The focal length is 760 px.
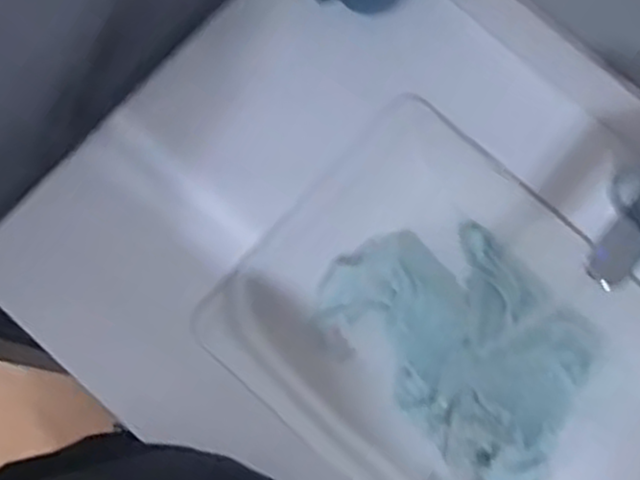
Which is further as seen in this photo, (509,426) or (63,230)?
(509,426)

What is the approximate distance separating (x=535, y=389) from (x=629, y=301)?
128 millimetres

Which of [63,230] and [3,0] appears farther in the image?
[63,230]

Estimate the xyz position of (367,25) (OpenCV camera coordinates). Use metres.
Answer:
(0.044, -0.196, 0.703)

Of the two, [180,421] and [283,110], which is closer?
[180,421]

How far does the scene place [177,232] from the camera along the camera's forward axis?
0.674 meters

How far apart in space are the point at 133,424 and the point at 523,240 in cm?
42.9

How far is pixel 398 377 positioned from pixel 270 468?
0.183 m

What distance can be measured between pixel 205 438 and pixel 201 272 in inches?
5.59

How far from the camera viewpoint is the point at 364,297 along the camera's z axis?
760 millimetres

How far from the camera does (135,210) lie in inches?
26.44

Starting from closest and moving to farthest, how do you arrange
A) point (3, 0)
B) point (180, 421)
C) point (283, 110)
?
point (3, 0)
point (180, 421)
point (283, 110)

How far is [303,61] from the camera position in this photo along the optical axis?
702 mm

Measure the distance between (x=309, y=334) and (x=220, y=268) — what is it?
5.02 inches

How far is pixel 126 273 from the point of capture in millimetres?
662

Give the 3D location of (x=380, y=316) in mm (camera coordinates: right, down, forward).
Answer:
(62, 78, 781)

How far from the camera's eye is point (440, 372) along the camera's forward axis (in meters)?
0.766

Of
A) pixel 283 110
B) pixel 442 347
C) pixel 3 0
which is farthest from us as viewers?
pixel 442 347

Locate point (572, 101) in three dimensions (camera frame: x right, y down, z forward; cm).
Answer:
(22.9, -12.6, 69.8)

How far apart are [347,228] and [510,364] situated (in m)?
0.218

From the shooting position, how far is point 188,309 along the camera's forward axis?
66.2 centimetres

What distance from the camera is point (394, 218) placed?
2.602ft

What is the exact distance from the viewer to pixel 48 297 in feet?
2.123
